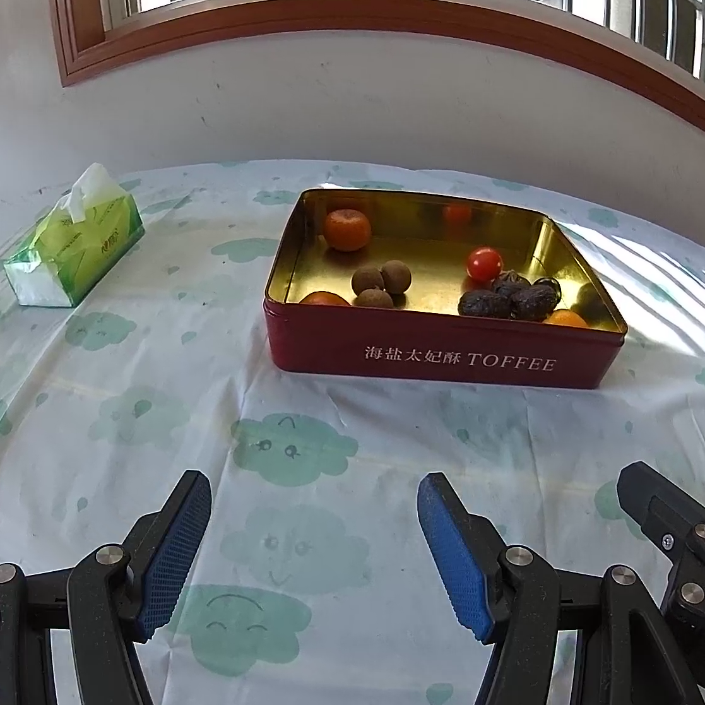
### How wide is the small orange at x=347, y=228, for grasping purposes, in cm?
4.2

